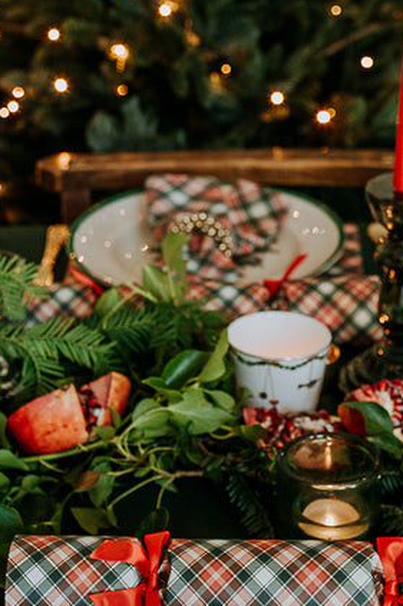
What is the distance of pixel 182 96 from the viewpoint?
193 centimetres

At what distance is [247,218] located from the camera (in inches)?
50.5

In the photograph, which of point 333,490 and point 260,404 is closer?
point 333,490

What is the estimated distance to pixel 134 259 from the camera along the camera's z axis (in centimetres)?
126

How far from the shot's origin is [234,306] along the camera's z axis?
1.11 m

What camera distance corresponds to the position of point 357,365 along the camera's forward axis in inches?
38.5

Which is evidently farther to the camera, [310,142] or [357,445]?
[310,142]

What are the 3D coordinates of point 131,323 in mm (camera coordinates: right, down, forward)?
(-57, 17, 1005)

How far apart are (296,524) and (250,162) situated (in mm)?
724

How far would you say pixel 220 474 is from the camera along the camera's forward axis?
899mm

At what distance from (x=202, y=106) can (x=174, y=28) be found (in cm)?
22

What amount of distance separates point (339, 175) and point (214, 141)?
63 cm

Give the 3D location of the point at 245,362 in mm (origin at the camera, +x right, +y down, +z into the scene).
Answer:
(33, 44, 927)

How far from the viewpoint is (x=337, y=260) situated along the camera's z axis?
4.06ft

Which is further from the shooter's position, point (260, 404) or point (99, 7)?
point (99, 7)

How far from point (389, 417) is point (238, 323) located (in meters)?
0.16

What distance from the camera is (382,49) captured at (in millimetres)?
2098

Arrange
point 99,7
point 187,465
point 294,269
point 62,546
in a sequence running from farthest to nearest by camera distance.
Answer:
1. point 99,7
2. point 294,269
3. point 187,465
4. point 62,546

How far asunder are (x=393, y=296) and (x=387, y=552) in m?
0.23

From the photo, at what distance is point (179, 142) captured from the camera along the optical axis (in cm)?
193

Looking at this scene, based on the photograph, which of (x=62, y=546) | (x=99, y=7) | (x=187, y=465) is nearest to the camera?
(x=62, y=546)

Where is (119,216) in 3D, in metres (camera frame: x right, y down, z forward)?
(-0.09, -0.09, 1.31)

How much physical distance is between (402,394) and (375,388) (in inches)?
0.8
